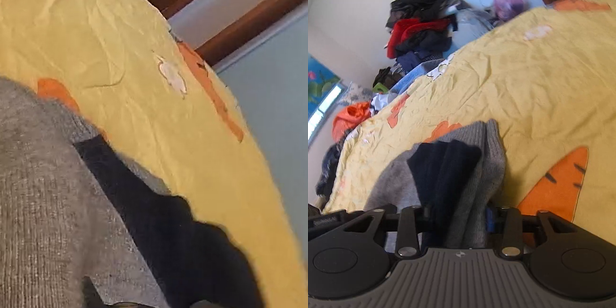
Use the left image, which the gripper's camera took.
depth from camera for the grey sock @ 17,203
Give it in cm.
13.6 centimetres
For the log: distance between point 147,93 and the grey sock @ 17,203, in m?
0.276 metres
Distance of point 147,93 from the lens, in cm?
39.9 centimetres
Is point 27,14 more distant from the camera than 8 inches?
yes
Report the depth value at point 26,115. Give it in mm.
171 millimetres
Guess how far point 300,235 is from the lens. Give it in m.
1.022 metres
